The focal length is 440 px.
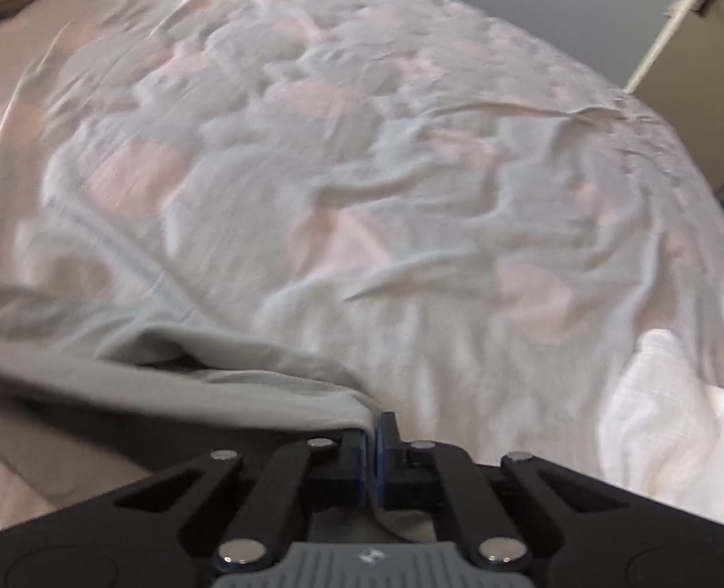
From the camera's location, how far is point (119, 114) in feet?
1.04

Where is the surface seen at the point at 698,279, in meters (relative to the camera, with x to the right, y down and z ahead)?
(0.416, -0.024, 0.435)

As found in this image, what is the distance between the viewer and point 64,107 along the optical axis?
0.30 m

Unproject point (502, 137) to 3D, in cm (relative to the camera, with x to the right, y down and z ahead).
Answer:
(15.2, -17.3, 44.8)

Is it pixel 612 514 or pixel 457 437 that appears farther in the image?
pixel 457 437

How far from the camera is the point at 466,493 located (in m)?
0.07

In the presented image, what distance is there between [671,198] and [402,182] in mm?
496

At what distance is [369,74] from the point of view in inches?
17.92

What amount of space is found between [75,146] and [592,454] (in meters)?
0.44

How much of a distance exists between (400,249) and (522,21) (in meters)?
1.66

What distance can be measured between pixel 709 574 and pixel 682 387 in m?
0.29

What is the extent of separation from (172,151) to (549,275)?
31.2 cm

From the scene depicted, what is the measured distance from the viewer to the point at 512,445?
0.24 meters

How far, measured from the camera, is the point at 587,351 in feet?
0.98

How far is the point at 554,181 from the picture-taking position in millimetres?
427

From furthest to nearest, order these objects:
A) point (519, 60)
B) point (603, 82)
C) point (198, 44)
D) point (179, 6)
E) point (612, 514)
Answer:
point (603, 82) → point (519, 60) → point (179, 6) → point (198, 44) → point (612, 514)

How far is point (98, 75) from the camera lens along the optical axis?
34.1 centimetres

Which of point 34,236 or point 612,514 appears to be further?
point 34,236

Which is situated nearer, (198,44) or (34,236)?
(34,236)

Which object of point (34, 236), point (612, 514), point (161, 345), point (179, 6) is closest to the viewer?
point (612, 514)

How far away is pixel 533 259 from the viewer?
13.39 inches

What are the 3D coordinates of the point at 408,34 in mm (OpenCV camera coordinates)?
(69, -401, 597)

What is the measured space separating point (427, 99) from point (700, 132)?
5.790 ft
